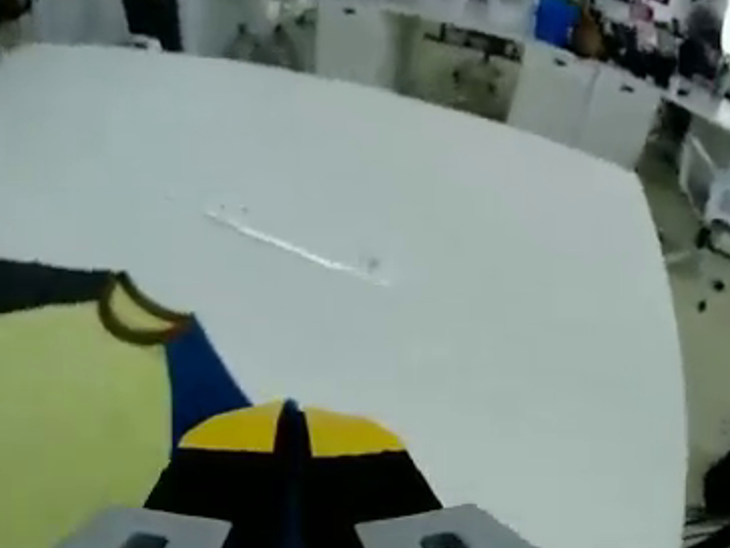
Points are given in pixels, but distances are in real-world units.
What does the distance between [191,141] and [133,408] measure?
0.543m

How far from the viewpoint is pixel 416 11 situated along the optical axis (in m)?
1.956

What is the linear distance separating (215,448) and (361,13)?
2398 mm

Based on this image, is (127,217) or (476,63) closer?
(127,217)

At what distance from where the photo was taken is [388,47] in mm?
2227

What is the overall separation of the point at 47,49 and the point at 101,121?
0.999m

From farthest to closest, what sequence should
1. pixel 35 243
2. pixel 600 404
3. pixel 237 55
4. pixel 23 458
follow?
1. pixel 237 55
2. pixel 35 243
3. pixel 600 404
4. pixel 23 458

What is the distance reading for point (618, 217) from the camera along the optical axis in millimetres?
710

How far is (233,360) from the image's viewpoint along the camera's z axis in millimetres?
424

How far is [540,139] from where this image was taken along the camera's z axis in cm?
90.7

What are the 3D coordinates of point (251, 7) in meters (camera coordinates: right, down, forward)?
(-0.795, -1.996, 2.657)

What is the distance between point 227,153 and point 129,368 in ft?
1.480

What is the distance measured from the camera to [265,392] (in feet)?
1.322

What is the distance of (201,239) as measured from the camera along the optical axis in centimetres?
54.2

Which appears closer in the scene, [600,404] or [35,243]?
[600,404]

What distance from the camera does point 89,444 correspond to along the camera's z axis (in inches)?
12.59

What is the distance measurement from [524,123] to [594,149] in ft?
1.398

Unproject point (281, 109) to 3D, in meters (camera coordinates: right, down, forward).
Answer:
(-0.175, -0.355, 0.859)

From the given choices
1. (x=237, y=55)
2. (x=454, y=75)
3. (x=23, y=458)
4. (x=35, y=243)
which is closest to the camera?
(x=23, y=458)

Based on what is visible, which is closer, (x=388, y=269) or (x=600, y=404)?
(x=600, y=404)

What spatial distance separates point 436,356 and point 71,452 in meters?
0.388

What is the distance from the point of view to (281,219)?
23.38 inches

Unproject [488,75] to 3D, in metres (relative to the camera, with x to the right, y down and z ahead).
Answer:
(1.182, -1.742, 3.460)
